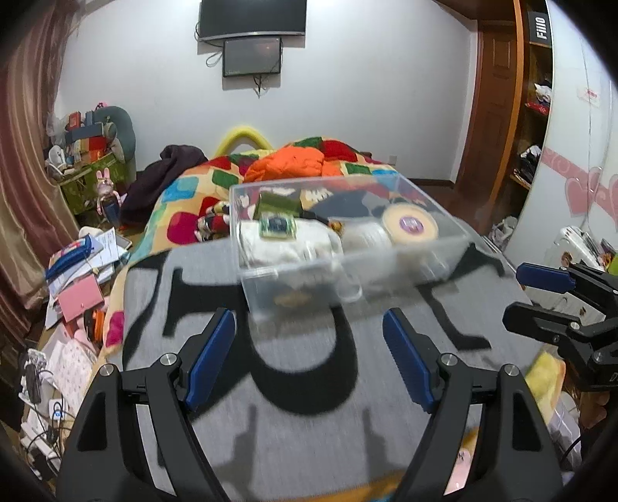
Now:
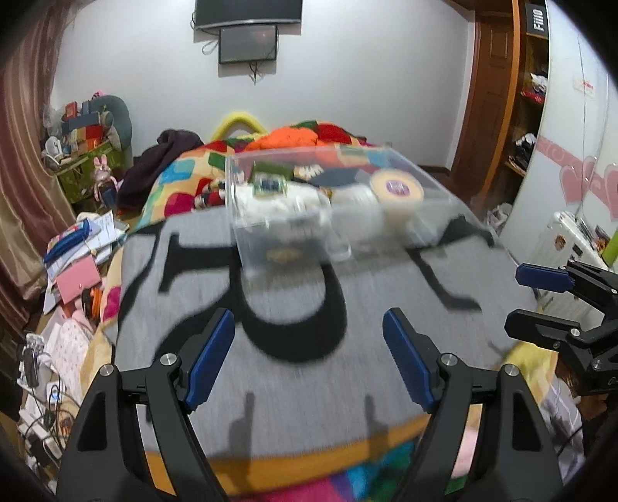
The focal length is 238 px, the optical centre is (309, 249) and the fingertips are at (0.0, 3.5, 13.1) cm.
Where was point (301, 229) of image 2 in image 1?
[312, 276]
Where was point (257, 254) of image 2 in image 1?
[265, 298]
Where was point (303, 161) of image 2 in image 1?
[310, 186]
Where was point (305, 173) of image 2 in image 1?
[311, 197]
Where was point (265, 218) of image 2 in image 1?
[274, 267]
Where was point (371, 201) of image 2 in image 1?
[383, 241]
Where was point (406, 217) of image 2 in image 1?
[419, 256]
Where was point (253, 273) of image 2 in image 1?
[260, 317]
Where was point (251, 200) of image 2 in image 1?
[258, 242]
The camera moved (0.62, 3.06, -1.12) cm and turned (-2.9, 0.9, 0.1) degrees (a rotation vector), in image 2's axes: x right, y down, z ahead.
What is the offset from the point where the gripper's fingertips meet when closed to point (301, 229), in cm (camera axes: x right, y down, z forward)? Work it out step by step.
Same point in image 1: (312, 276)
Lens distortion: small
Without the rotation = (312, 276) rotated by (2.9, -0.9, -0.1) degrees = (308, 264)
Parallax in y = 264 − 229 = 35 px
Pixels from centre = 264 − 249 = 15 px
Depth = (focal length × move down − pixels from centre × move ahead) ÷ parallax = (238 × 3.06 − 15 × (-1.12)) ÷ 35 = (728.28 − (-16.8)) ÷ 35 = 745.08 ÷ 35 = 21.3 cm
Right of the camera = (x − centre x) × depth ÷ focal length = (301 − 309) × 21.3 ÷ 238 = -0.7 cm
Down from the camera = (y − centre y) × depth ÷ focal length = (229 − 249) × 21.3 ÷ 238 = -1.8 cm
Offset = (right, down, depth) − fingertips = (-0.7, -1.8, 21.3) − (0.0, 3.5, 13.1) = (-0.7, -5.3, 8.2) cm
Between the fingers? no
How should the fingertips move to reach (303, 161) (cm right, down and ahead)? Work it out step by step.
Same point in image 1: (310, 186)
Lens distortion: too large to triangulate
Depth by eye ≈ 32.6 cm
Right of the camera ≈ -0.8 cm
Down from the camera ≈ -12.6 cm
Offset = (right, down, depth) − fingertips = (-0.8, -12.6, 32.6) − (0.0, 3.5, 13.1) = (-0.8, -16.1, 19.5) cm
Between the fingers? no
